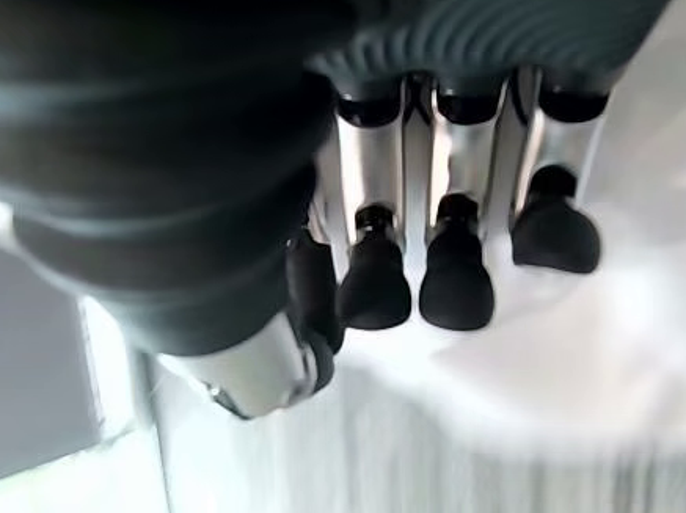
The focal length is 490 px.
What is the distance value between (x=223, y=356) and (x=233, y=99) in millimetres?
43

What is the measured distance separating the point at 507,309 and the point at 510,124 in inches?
3.74

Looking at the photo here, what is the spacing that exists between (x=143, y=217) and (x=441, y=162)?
0.254ft

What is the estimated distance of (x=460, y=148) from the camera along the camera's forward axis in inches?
4.54

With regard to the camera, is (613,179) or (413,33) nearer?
(413,33)

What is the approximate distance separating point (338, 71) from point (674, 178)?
133mm

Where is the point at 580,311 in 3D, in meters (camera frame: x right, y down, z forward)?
(0.092, 0.021, 0.186)

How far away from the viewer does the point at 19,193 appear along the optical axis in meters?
0.060

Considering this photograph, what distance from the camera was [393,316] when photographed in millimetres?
119

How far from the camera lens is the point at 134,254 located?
67mm

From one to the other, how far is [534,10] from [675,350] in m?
0.161

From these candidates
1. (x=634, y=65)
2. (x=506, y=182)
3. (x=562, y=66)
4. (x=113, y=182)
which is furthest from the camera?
(x=634, y=65)

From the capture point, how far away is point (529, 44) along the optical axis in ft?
0.245

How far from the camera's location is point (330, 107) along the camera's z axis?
71 mm

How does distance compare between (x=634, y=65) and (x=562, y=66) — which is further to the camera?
(x=634, y=65)

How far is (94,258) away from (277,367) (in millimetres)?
38

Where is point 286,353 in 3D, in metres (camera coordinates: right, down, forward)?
(-0.010, 0.018, 0.092)

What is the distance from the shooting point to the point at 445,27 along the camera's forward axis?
70 millimetres

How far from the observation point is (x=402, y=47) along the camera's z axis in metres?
0.075

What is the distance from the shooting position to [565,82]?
9.7 centimetres

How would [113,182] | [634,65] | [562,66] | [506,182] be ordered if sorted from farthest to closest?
[634,65] → [506,182] → [562,66] → [113,182]

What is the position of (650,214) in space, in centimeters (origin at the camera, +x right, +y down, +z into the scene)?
(10.6, -1.5, 16.7)
